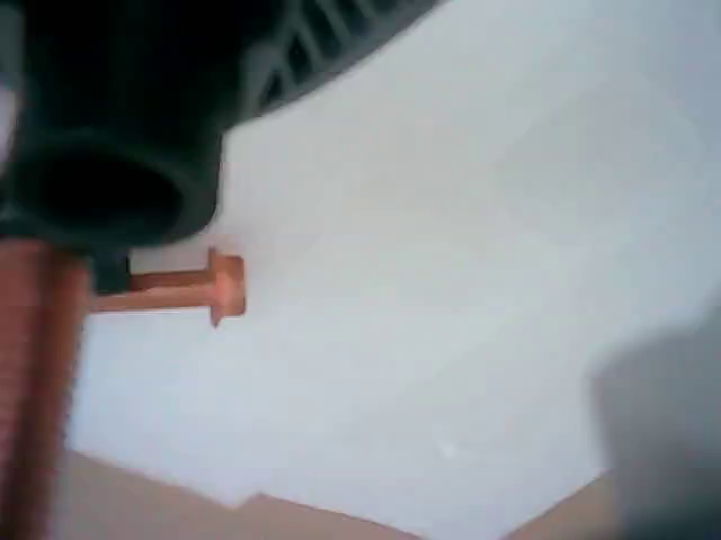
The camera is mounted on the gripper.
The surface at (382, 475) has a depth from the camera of 0.176 m.
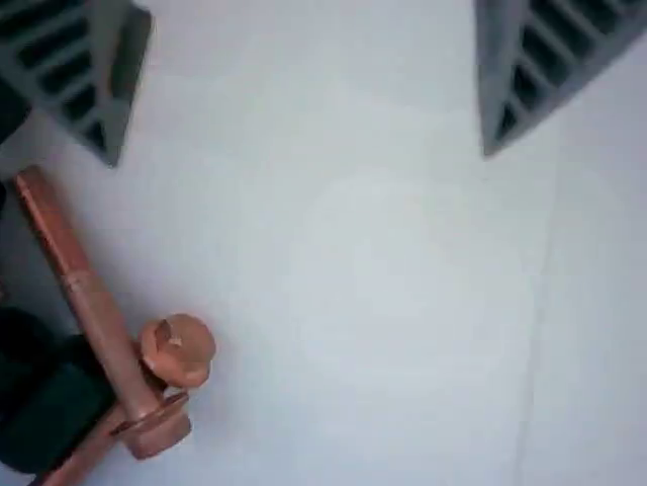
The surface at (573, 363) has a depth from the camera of 0.225 m.
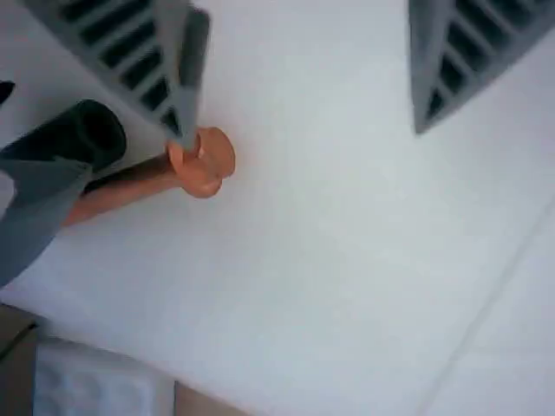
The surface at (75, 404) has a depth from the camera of 0.168 m.
